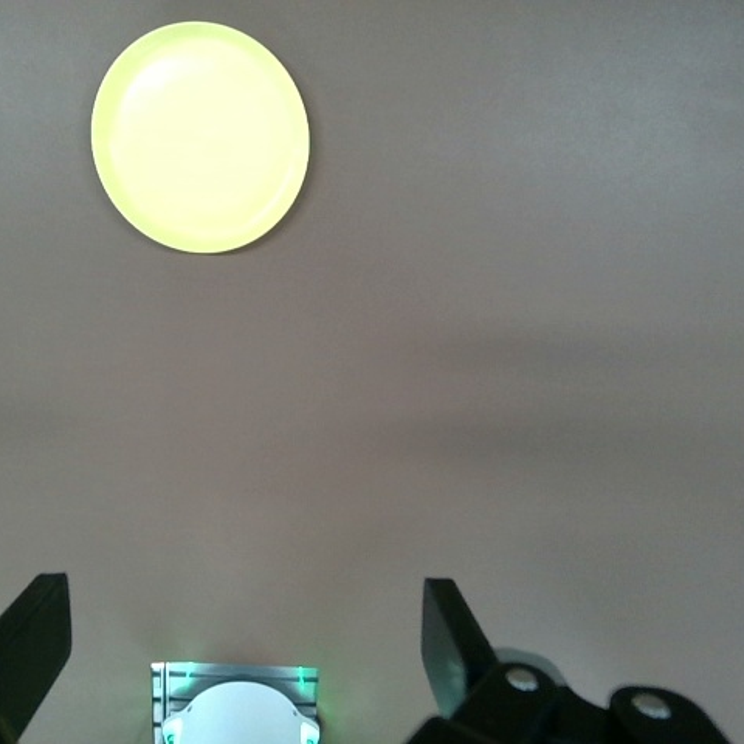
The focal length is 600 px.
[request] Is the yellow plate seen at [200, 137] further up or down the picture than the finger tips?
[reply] Up.
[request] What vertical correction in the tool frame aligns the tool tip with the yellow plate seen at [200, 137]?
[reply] Up by 22.2 centimetres.
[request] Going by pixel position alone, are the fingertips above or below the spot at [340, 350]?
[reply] Below.
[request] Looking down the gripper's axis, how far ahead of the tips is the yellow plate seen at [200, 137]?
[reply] Approximately 38.2 centimetres.
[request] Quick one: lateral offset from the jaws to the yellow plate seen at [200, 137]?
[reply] Left by 6.5 centimetres.
